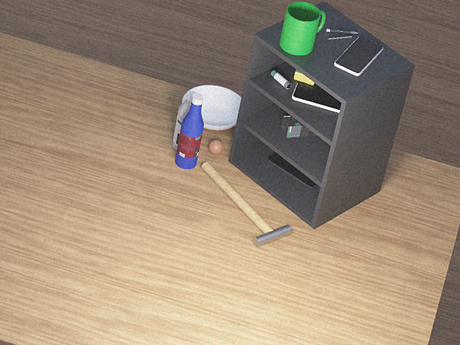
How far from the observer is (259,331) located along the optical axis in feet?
14.96

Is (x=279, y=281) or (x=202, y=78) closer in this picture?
(x=279, y=281)

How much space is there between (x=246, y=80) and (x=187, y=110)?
20.1 cm

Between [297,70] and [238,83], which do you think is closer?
[297,70]

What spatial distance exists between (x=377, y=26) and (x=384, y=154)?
2.00 meters

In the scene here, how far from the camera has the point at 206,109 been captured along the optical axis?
203.99 inches

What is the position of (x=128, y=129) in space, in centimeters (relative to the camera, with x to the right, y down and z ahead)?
(-28.1, -12.0, 507.0)

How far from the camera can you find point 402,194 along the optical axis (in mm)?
5042

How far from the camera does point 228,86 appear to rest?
6.44 meters

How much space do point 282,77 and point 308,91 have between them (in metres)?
0.08

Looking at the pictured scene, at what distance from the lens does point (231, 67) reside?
652.0cm

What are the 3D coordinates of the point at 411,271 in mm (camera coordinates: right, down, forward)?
(476, 259, 4812)

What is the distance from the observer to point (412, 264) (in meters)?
4.83

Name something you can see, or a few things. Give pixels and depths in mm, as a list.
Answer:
- ball (215, 146): 5018 mm
- hammer (247, 210): 4859 mm

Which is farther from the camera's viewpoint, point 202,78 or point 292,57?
point 202,78

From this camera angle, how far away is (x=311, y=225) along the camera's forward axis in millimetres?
4877

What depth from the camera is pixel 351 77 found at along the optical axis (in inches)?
183.92

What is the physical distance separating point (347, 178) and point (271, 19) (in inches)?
79.72
